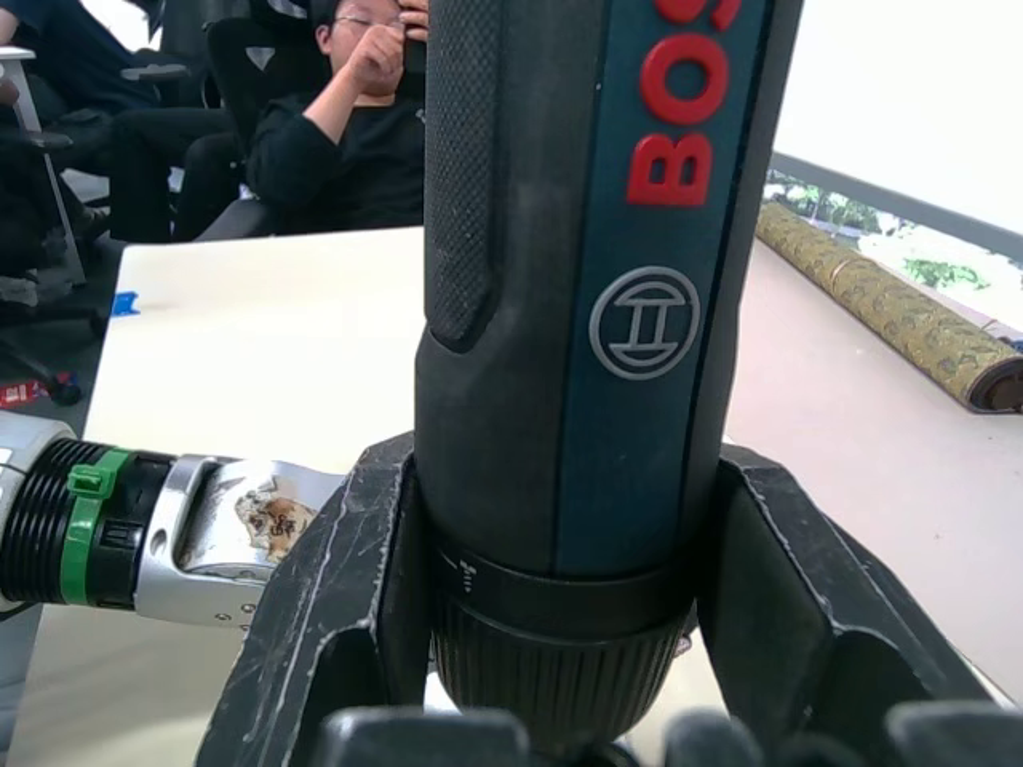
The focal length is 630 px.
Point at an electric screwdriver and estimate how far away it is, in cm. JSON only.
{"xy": [601, 128], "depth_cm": 5.6}
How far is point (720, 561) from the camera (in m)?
0.077
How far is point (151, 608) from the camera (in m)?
0.194
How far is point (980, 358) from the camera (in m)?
0.444
